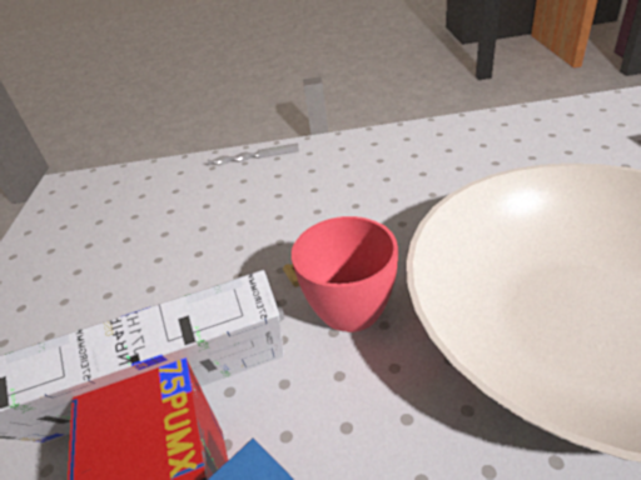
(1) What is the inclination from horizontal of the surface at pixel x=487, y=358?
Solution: 32°
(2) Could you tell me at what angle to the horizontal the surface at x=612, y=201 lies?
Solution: 46°
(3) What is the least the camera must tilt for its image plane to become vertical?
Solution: 40°
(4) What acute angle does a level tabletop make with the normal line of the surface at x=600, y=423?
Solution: 58°
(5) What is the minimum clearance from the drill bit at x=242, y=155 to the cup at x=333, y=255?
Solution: 15 cm
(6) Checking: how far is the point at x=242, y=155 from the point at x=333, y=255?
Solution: 17 cm
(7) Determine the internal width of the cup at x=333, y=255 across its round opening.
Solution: 5 cm
